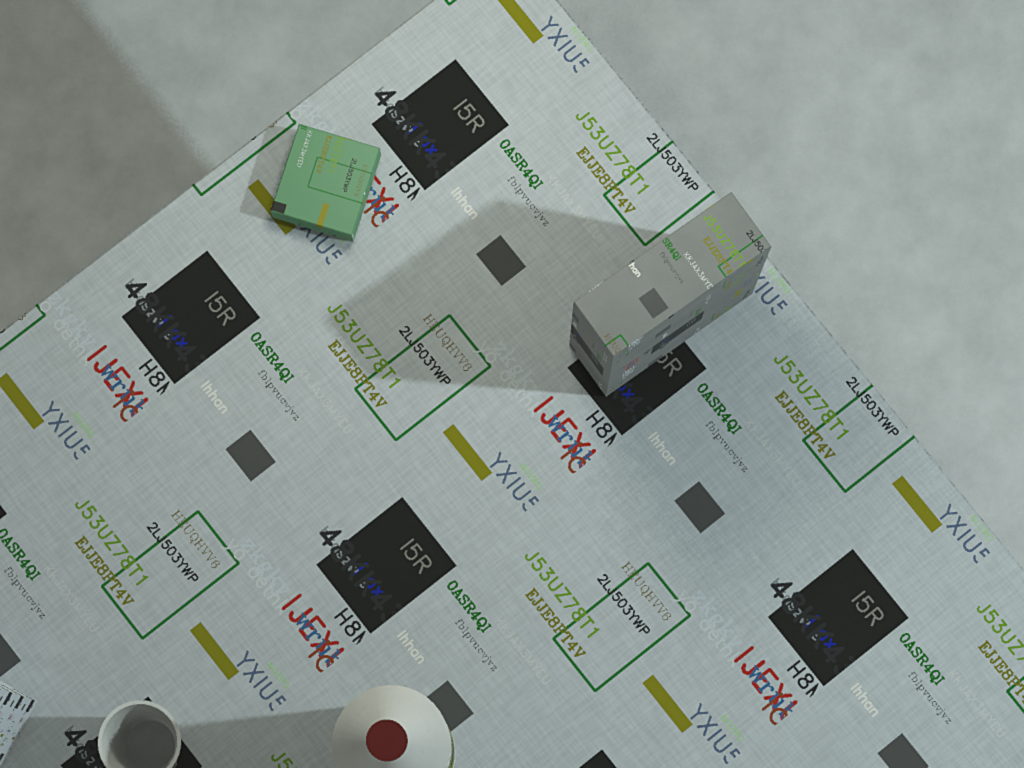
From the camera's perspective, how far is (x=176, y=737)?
2568 mm

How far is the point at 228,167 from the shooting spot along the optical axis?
8.878ft

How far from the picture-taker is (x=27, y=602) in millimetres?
2652

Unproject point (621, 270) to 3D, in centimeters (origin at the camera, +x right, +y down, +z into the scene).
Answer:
(8.4, -8.7, 247.9)

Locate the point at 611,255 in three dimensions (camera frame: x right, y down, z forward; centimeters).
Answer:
(8.3, -10.8, 269.4)

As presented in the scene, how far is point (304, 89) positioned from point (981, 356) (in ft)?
2.480

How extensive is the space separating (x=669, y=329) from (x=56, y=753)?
24.11 inches

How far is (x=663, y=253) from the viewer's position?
2.481m

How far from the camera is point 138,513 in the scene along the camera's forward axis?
2.663 meters

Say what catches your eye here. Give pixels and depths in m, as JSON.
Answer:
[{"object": "box", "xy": [668, 294], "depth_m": 2.476}, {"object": "cup", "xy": [139, 737], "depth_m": 2.632}]

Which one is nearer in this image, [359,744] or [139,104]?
[359,744]

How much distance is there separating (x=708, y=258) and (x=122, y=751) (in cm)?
62.8

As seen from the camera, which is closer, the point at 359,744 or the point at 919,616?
the point at 359,744

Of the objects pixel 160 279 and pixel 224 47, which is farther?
pixel 224 47

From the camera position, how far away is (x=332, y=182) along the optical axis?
8.776ft

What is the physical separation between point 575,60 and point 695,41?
67.1cm

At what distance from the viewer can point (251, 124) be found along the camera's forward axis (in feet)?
11.017

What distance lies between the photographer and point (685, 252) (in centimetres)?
248.1
